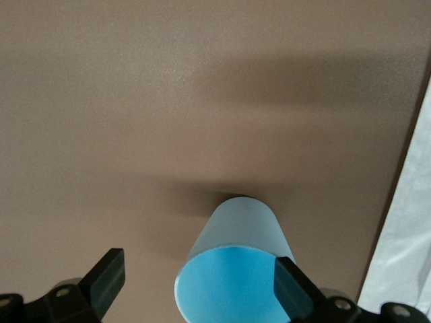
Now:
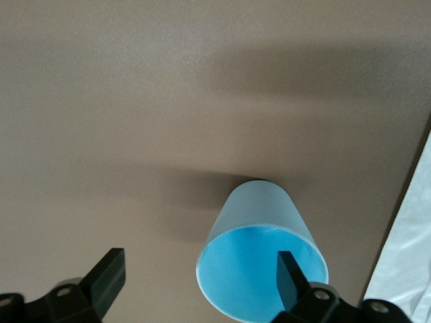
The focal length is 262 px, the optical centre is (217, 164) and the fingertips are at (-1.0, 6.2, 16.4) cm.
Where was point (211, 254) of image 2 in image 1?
[191, 271]
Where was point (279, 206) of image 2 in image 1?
[259, 224]
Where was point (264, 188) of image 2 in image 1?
[248, 205]
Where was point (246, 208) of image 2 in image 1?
[226, 226]
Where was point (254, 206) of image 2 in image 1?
[235, 224]
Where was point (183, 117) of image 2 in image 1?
[174, 129]
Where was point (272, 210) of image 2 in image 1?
[251, 228]
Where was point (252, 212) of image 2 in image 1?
[234, 232]
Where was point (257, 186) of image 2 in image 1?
[241, 203]
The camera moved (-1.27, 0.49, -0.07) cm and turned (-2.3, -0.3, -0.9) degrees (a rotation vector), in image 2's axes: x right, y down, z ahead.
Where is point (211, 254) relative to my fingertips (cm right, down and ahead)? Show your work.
In image 1: (191, 271)
Lens distortion: small
With the camera's turn undone = (191, 271) rotated by (2.3, 0.3, 0.9) degrees = (191, 258)
Parallax in x = 191 − 211 = -20 px
Pixels from centre = 191 − 217 = -26 px
Depth = (focal length × move right − pixels from centre × move ahead) ÷ parallax = (262 × (-1.27) − (-26) × (-0.07)) ÷ (-20) = (-332.74 − 1.82) ÷ (-20) = -334.56 ÷ (-20) = 16.7 cm
Right of the camera = (x − centre x) × depth ÷ focal length = (211 − 217) × 16.7 ÷ 262 = -0.4 cm
Down from the camera = (y − centre y) × depth ÷ focal length = (254 − 164) × 16.7 ÷ 262 = 5.7 cm
From the fingertips = (right, down, depth) − fingertips = (-0.4, 5.7, 16.7) − (-1.0, 6.2, 16.4) = (0.6, -0.5, 0.3) cm
Between the fingers? yes
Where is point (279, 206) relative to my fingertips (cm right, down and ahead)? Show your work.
In image 1: (259, 224)
Lens distortion: small
With the camera's turn undone = (259, 224) rotated by (2.3, 0.3, 0.9) degrees = (259, 214)
Parallax in x = 259 − 279 = -20 px
Pixels from centre = 259 − 217 = 42 px
Depth = (focal length × move right − pixels from centre × move ahead) ÷ parallax = (262 × (-1.27) − 42 × (-0.07)) ÷ (-20) = (-332.74 − (-2.94)) ÷ (-20) = -329.8 ÷ (-20) = 16.5 cm
Right of the camera = (x − centre x) × depth ÷ focal length = (279 − 217) × 16.5 ÷ 262 = 3.9 cm
Down from the camera = (y − centre y) × depth ÷ focal length = (206 − 164) × 16.5 ÷ 262 = 2.6 cm
From the fingertips = (right, down, depth) − fingertips = (3.9, 2.6, 16.5) − (-1.0, 6.2, 16.4) = (4.9, -3.6, 0.1) cm
Between the fingers? no
